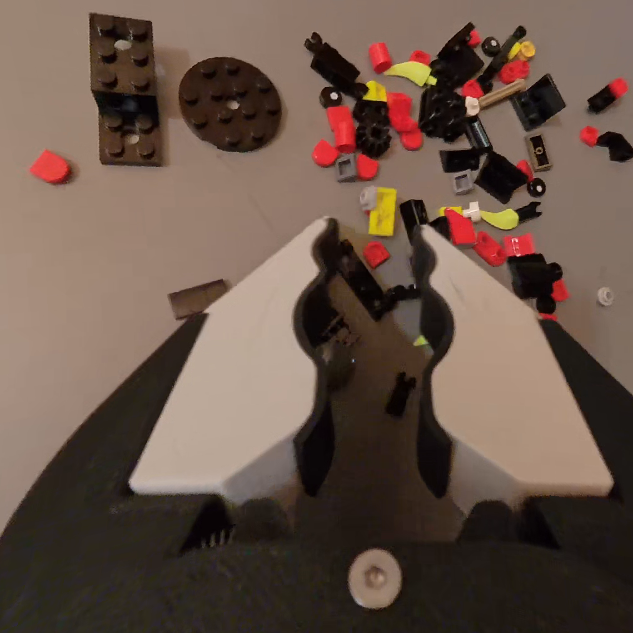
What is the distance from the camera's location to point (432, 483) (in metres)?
0.080

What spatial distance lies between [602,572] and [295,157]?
13.9 centimetres

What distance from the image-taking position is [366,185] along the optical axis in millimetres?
158

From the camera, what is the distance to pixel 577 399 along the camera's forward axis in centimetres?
7.2

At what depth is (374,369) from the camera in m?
0.153

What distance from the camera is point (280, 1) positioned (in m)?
0.156

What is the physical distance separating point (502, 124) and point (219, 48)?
4.49 inches

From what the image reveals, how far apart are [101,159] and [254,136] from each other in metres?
0.045

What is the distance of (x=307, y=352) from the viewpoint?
0.088 meters

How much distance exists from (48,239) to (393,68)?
0.129 meters

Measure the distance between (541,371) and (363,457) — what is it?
0.083 meters

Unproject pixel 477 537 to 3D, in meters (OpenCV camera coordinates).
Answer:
(0.021, 0.028, 0.058)

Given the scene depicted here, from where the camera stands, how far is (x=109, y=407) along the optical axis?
0.083m

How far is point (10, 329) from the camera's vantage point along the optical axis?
0.133 meters

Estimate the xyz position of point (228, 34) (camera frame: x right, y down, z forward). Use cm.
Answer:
(-2.9, -9.8, 15.1)

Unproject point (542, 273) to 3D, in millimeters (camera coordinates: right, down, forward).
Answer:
(90, -18, 164)

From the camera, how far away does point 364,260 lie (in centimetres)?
15.4
